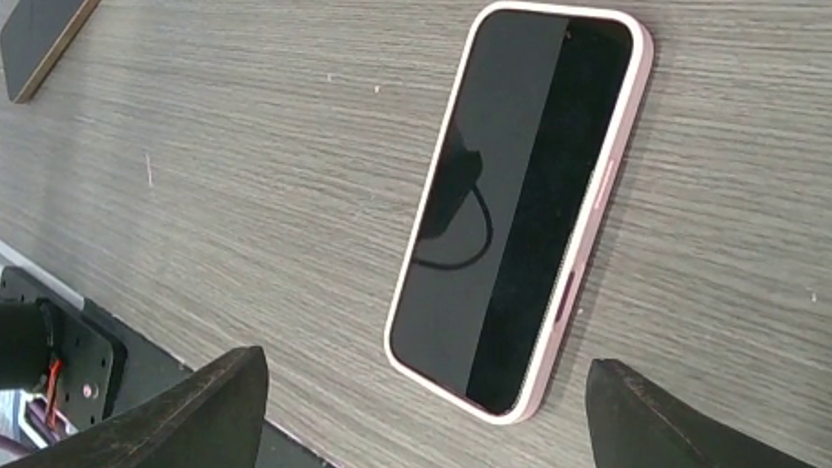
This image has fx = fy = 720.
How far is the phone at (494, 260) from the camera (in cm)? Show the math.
Physical size ≈ 14.9 cm
Edges: (452, 400), (573, 7)
Size in pixels = sqrt((573 - 452)^2 + (400 - 7)^2) = 411 px
Depth = focal length * physical size / size in pixels = 720 * 14.9 / 411 = 26.1 cm
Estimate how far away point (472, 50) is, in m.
0.273
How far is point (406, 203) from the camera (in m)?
0.307
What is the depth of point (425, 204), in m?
0.286
